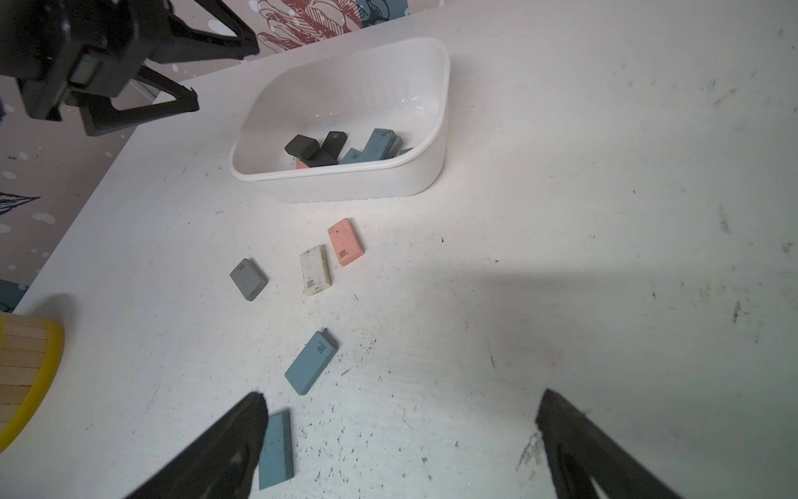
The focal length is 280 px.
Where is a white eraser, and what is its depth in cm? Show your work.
Pixel: (314, 260)
Endpoints: (309, 249), (318, 292)
Span in the image = sqrt((318 - 309)^2 + (292 - 249)^2) = 44 px
True span ≈ 4.6 cm
Distance = focal length * true span / span in the image = 280 * 4.6 / 44 = 29.3 cm
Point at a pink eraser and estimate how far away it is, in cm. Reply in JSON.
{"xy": [347, 248], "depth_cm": 28.3}
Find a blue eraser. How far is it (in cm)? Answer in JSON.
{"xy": [314, 357], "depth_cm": 24.5}
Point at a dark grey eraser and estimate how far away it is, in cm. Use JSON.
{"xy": [247, 277], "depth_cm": 30.8}
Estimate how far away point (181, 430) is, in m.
0.27
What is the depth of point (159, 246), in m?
0.40
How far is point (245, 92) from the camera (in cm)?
51.2
